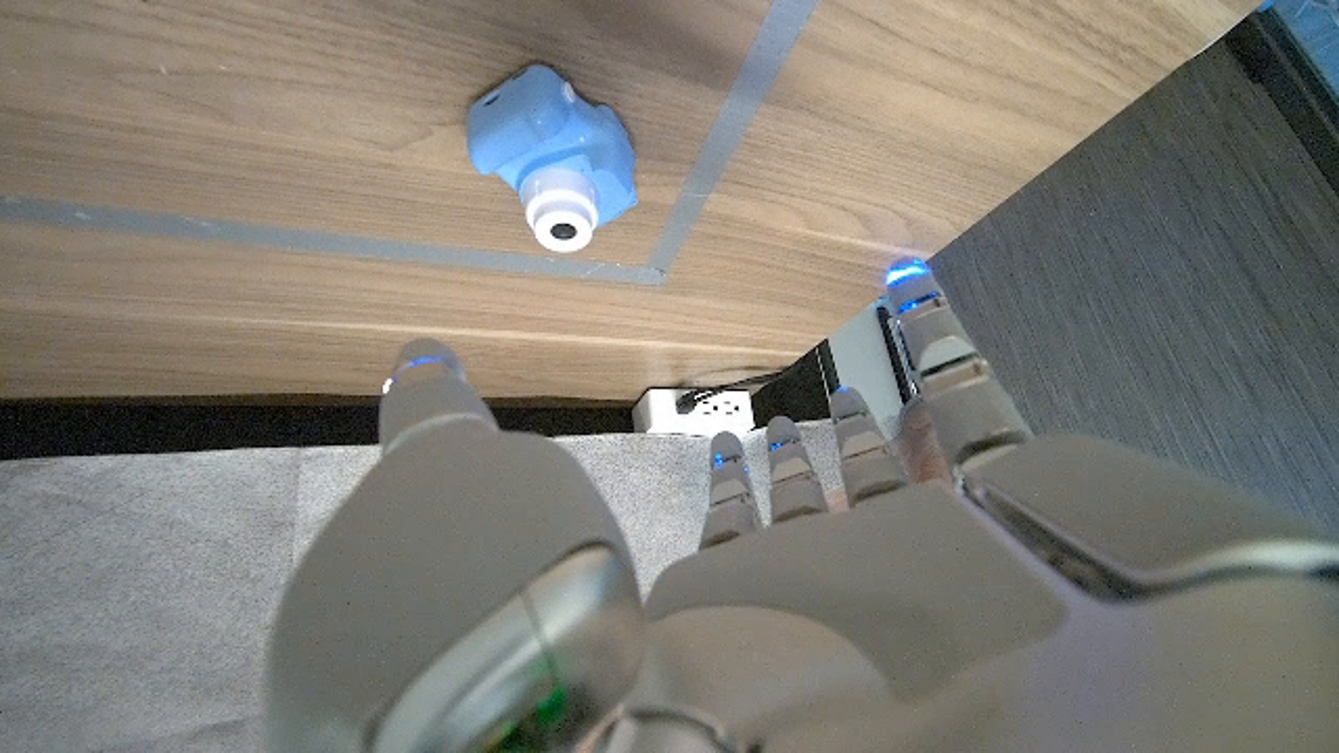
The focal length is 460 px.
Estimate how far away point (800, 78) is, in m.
0.223
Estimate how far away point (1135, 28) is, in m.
0.221
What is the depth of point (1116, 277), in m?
1.242
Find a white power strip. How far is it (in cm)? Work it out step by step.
Pixel: (722, 415)
Edge pixels: (634, 413), (752, 413)
Size in the image = 752 − 634 = 118 px
Actual size ≈ 14.8 cm
Depth = focal length × actual size ÷ size in the image = 460 × 14.8 ÷ 118 = 57.7 cm
